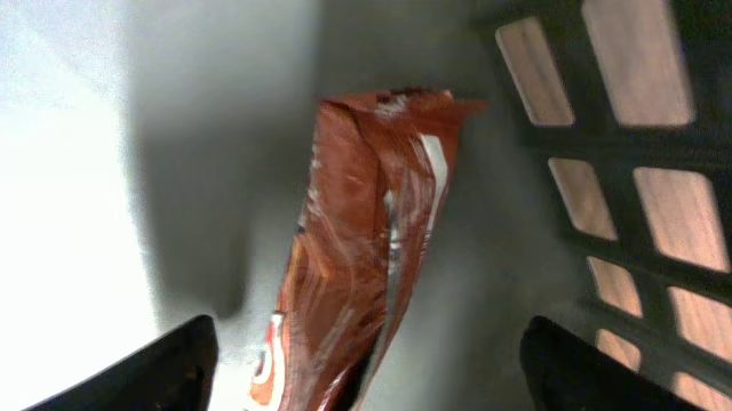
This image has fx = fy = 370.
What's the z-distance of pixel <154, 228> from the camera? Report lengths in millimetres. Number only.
92
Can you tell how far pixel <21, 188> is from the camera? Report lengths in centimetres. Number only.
8
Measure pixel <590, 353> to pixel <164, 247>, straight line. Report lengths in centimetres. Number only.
10
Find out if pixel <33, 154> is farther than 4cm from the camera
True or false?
true
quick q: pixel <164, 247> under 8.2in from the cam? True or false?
true
